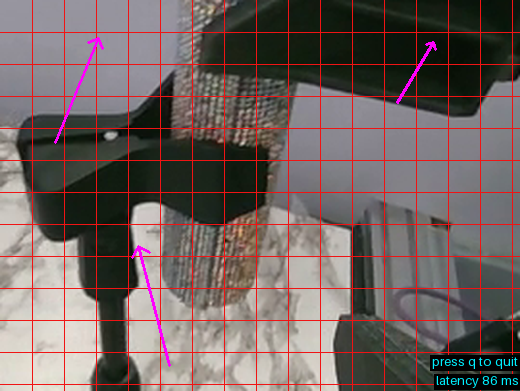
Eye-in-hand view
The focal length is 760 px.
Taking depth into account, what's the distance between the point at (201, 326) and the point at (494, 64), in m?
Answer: Roughly 0.458 m in a straight line.
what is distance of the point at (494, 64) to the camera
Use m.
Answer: Maybe 0.219 m.
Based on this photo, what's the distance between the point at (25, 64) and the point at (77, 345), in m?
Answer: 0.314 m or so.
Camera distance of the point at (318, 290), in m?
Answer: Maybe 0.718 m.
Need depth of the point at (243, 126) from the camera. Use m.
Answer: Close to 0.236 m.
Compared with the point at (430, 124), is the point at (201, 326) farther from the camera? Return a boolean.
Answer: false
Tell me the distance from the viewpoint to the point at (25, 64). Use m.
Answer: 0.745 m from the camera.
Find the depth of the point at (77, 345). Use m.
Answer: Maybe 0.580 m.
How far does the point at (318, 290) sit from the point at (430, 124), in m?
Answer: It's about 0.200 m.
